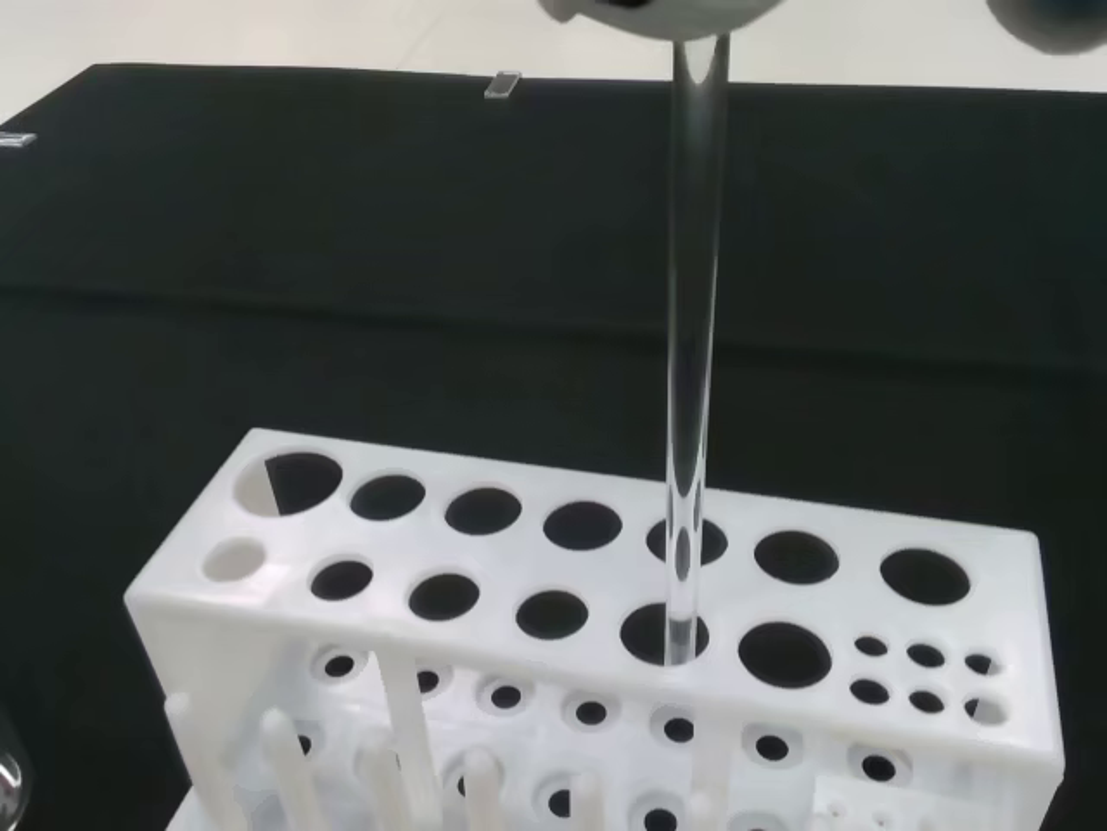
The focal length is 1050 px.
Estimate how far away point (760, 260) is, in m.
0.572
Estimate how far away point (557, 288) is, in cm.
55.7
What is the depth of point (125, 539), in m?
0.418
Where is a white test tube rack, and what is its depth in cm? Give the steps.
Position in the image: (571, 598)
Endpoints: (139, 631), (1047, 631)
Size in the image = 1047 - 139 = 908 px
Real size ≈ 22.8 cm
Distance from the camera = focal length × real size / size in the image = 1050 × 22.8 / 908 = 26.4 cm
